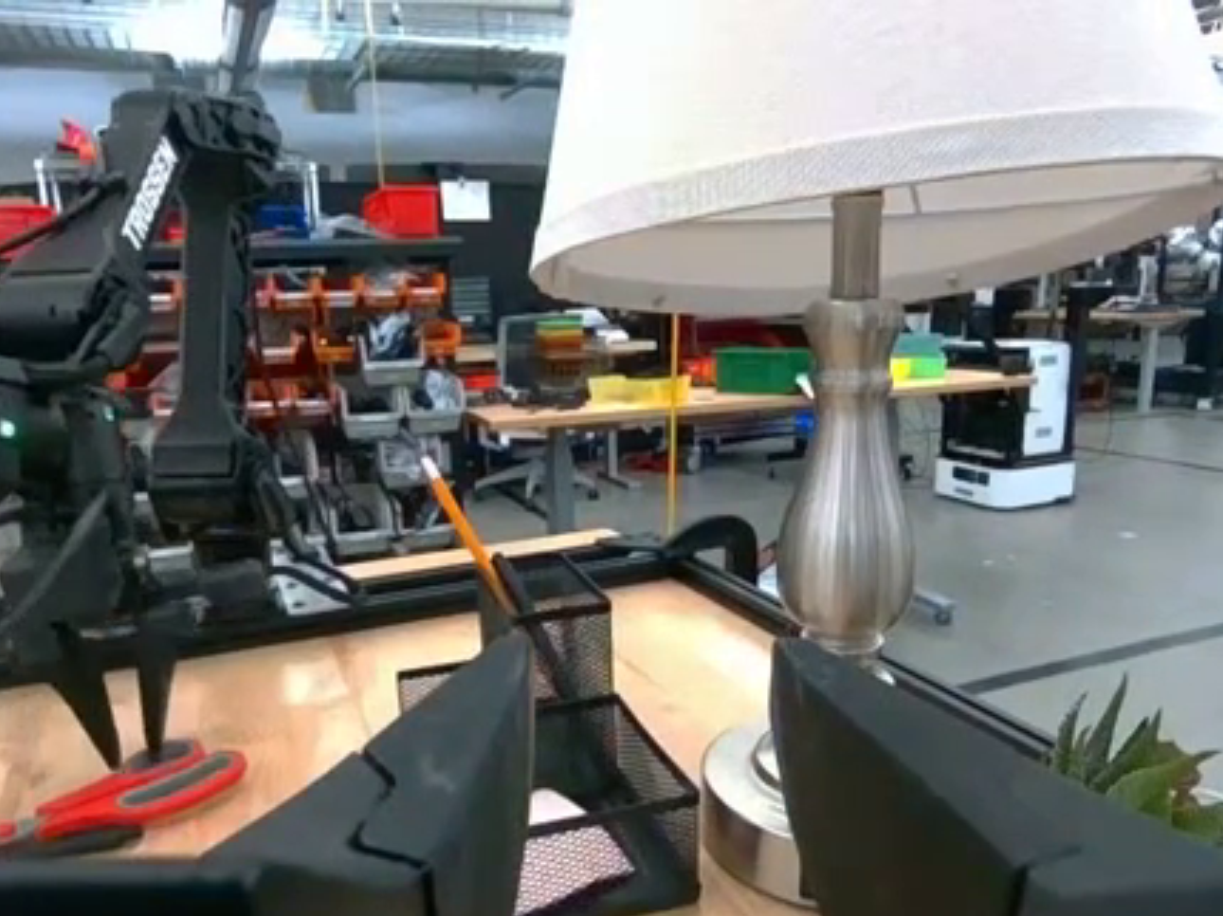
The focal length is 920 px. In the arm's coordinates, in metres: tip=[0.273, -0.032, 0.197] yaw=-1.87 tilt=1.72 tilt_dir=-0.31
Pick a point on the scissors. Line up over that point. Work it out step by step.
Scissors: at (92, 820)
Where the gripper would land: below the picture
Offset right in the picture ≈ -0.257 m
Offset up in the picture ≈ 0.312 m
Picture right, in the arm's axes = (cos(yaw), sin(yaw)) = (cos(-1.87), sin(-1.87)) = (-0.295, -0.956)
Picture up, in the arm's axes = (-sin(yaw), cos(yaw)) = (0.956, -0.295)
Move = offset right × picture right + offset up × picture up = -0.257 × (-0.295, -0.956) + 0.312 × (0.956, -0.295) = (0.374, 0.154) m
Target = tip + move = (0.273, -0.032) + (0.374, 0.154) = (0.647, 0.122) m
Length of the move = √(0.374² + 0.154²) = 0.404 m
Lined up before the move (within 0.02 m)? 0.404 ≥ 0.02, so no
